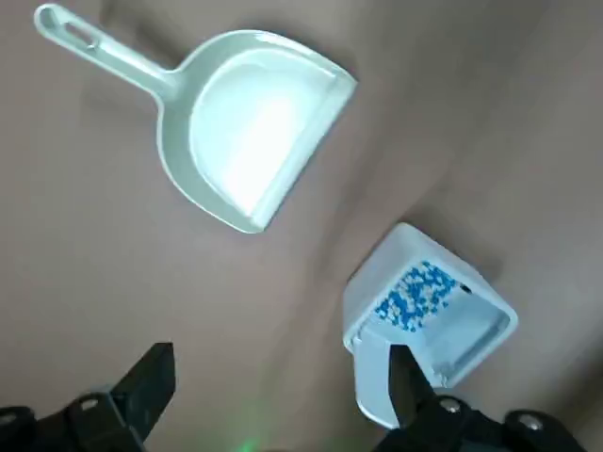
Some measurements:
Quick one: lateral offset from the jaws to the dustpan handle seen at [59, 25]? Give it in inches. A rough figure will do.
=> Looks like 9 in left.
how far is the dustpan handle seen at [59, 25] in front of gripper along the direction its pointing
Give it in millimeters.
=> Roughly 228 mm ahead of the tips.
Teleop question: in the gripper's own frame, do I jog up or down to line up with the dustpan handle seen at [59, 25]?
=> It's up in the gripper's frame.
